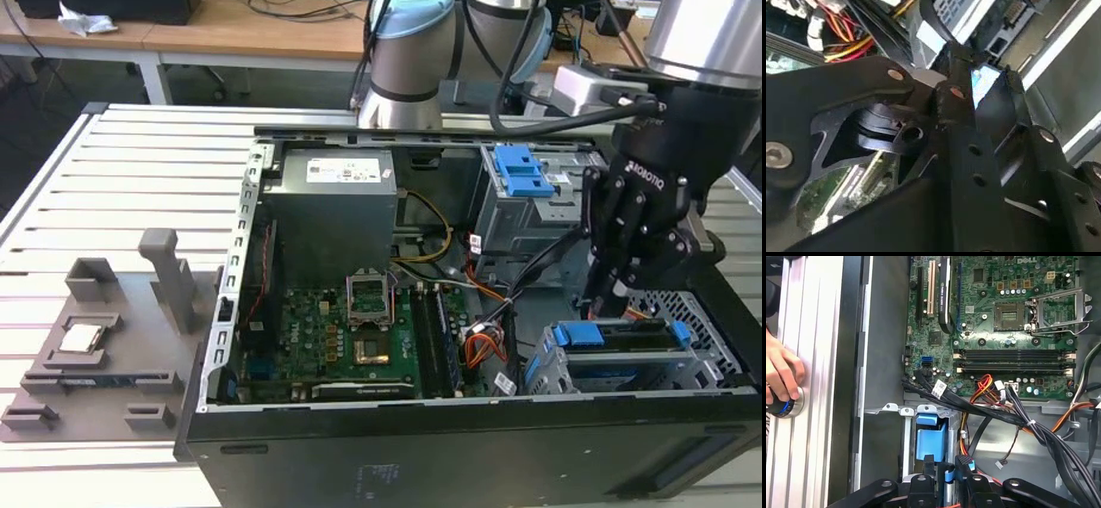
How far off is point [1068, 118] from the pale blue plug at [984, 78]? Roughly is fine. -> 94 millimeters.
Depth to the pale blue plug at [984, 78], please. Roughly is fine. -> 171 millimeters.
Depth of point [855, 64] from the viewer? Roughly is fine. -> 106 millimeters.
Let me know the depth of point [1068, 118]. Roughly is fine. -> 240 millimeters.
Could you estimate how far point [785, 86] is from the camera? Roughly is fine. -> 87 millimeters.
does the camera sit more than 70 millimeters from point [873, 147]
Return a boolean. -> True
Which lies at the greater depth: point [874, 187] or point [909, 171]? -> Point [874, 187].
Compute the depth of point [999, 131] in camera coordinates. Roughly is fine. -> 130 millimeters.
